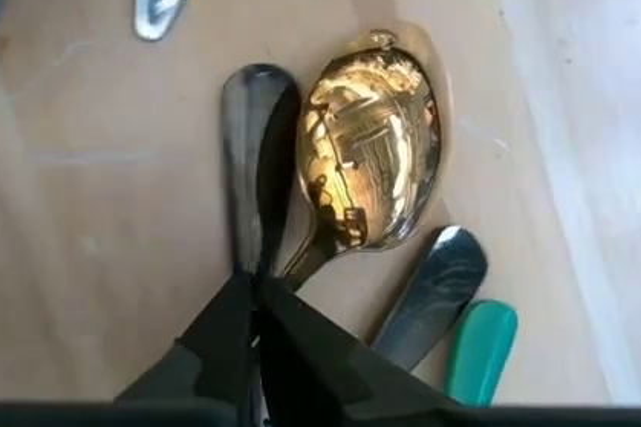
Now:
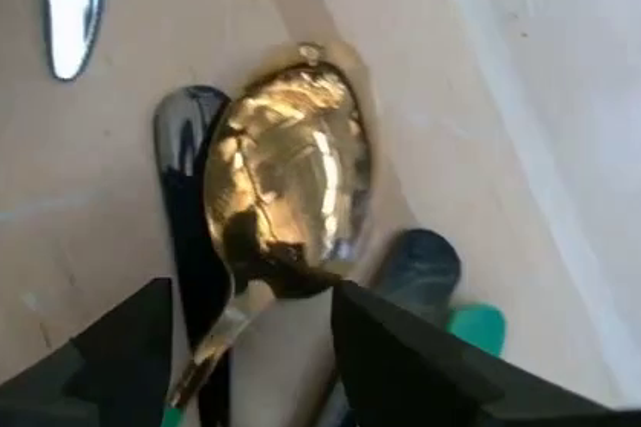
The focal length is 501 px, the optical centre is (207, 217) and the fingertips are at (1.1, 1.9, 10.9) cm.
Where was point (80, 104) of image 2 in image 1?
[158, 66]
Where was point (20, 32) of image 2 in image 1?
out of view
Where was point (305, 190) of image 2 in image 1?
[379, 168]
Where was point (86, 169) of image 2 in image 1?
[156, 128]
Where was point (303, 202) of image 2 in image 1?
[377, 178]
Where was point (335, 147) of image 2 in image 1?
[409, 132]
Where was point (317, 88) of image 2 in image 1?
[393, 71]
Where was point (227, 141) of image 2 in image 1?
[310, 113]
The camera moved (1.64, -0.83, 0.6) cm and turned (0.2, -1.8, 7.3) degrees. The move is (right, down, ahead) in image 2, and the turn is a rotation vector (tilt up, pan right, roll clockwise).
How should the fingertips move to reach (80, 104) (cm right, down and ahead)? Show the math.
In image 1: (158, 66)
Lens distortion: small
Corrected for the turn = (158, 66) rotated by (-0.2, 1.8, -7.3) degrees = (155, 75)
Disparity in x = 155 - 80 = 75 px
Pixels from centre = 155 - 207 = -52 px
Depth = (focal length * move right - pixels from centre * move ahead) / disparity = (501 * 1.64 - (-52) * 0.6) / 75 = (821.64 - (-31.2)) / 75 = 852.84 / 75 = 11.4 cm
Right of the camera = (x - centre x) * depth / focal length = (80 - 207) * 11.4 / 501 = -2.9 cm
Down from the camera = (y - centre y) * depth / focal length = (104 - 217) * 11.4 / 501 = -2.6 cm
Offset = (right, down, depth) - fingertips = (-2.9, -2.6, 11.4) - (1.1, 1.9, 10.9) = (-4.0, -4.5, 0.5) cm
If I closed now, would that point be between the fingertips? no
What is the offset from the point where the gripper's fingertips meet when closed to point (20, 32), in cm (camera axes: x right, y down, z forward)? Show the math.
In image 1: out of view, so can't triangulate
Estimated depth ~ 10.9 cm
Right of the camera = (x - centre x) * depth / focal length = (20 - 207) * 10.9 / 501 = -4.1 cm
Down from the camera = (y - centre y) * depth / focal length = (32 - 217) * 10.9 / 501 = -4.0 cm
Offset = (right, down, depth) - fingertips = (-4.1, -4.0, 10.9) - (1.1, 1.9, 10.9) = (-5.2, -5.9, 0.0) cm
If I closed now, would that point be between the fingertips? no
